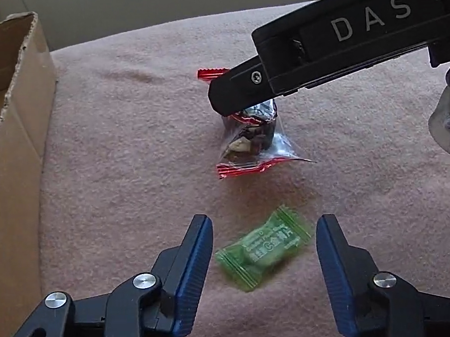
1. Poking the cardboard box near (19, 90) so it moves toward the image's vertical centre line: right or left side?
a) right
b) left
b)
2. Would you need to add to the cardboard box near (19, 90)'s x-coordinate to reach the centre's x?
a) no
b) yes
b)
